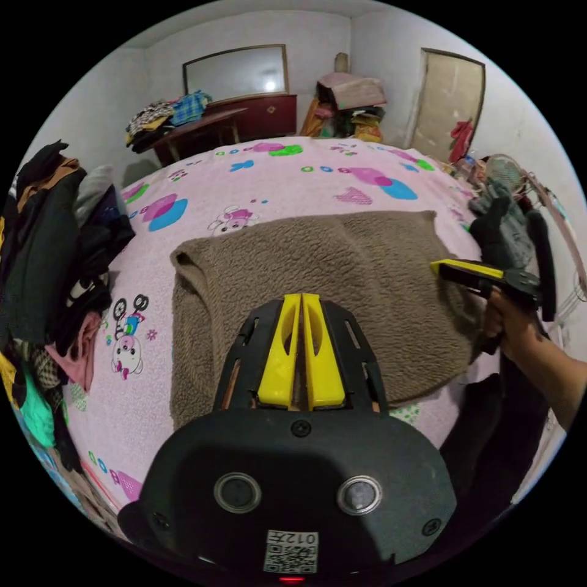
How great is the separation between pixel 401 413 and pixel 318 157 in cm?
69.7

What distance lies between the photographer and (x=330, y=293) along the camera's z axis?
20.5cm

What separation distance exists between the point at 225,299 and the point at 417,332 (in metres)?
0.253

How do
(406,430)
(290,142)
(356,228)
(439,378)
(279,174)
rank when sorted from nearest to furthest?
(406,430), (439,378), (356,228), (279,174), (290,142)

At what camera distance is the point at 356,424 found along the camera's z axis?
0.047 meters

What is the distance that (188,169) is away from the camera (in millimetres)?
489

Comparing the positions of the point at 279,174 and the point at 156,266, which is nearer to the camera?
the point at 156,266

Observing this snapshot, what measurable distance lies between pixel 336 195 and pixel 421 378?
396 millimetres

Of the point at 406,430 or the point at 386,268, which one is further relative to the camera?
the point at 386,268

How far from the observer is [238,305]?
0.667 ft

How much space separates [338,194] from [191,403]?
48.6 cm

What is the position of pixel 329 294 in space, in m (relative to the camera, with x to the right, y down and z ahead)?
(0.041, -0.004, 0.205)

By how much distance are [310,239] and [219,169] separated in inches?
19.45

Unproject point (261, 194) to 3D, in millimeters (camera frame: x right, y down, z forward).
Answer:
(-80, -247, 365)

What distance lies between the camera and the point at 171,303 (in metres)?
0.249

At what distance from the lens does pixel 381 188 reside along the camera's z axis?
388 mm

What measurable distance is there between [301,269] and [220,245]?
0.132m

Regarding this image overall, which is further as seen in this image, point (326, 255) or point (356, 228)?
point (356, 228)

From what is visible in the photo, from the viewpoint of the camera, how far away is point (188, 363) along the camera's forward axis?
0.611 feet

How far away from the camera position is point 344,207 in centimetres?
33.9

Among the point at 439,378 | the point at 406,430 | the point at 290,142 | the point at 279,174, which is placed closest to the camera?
the point at 406,430

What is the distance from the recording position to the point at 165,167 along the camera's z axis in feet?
1.788

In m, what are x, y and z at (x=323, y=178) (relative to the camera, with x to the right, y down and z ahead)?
(0.076, -0.322, 0.396)
